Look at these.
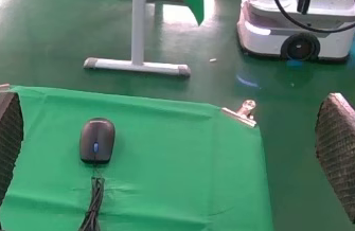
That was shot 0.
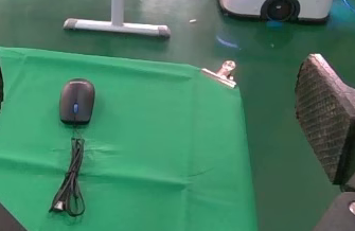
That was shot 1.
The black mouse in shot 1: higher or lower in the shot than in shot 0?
Higher.
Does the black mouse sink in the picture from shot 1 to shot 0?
Yes.
